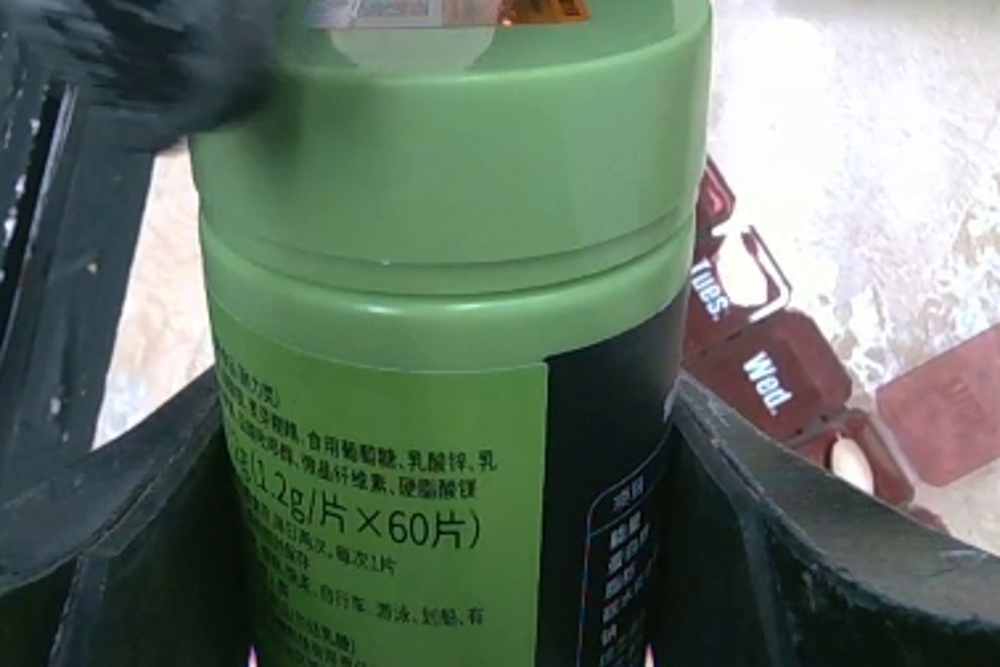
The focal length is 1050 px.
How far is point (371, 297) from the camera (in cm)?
8.5
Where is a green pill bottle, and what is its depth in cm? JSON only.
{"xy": [451, 218], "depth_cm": 8.0}
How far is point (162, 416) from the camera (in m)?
0.115
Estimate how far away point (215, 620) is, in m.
0.108
